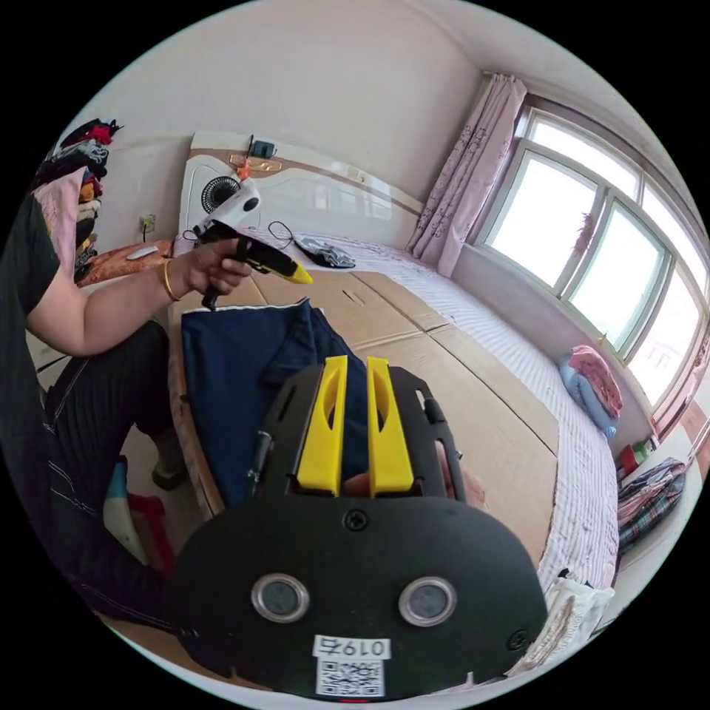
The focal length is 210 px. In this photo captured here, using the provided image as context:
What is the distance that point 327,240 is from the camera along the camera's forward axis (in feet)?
5.543

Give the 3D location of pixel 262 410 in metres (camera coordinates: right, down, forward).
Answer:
(-0.184, 0.104, 0.394)

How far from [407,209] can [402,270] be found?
44.57 inches

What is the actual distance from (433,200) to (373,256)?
1489mm

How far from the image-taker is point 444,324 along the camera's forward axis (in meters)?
1.145

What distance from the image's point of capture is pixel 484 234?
231.8cm

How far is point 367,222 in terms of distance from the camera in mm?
2036

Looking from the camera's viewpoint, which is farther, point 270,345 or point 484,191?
point 484,191

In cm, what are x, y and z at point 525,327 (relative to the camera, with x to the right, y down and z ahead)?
(213.2, -38.7, 203.8)

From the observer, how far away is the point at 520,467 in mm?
494

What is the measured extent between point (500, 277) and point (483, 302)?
392mm

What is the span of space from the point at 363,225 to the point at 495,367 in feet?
6.423

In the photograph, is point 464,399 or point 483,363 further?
point 483,363

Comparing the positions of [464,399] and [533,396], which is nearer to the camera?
[464,399]

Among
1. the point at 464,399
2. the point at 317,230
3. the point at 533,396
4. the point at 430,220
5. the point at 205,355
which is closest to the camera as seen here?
the point at 205,355

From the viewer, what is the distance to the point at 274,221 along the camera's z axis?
1.414 m

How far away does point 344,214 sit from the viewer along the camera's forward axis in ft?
5.899

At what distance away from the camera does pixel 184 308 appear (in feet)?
1.774

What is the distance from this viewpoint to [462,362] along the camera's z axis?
87.7 centimetres

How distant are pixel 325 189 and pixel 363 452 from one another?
2.050 m

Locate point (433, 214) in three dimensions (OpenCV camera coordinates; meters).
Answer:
(1.098, -1.941, 2.307)

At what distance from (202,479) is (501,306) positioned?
118.64 inches

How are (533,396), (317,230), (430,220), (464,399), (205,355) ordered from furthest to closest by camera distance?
(430,220) > (317,230) > (533,396) > (464,399) > (205,355)
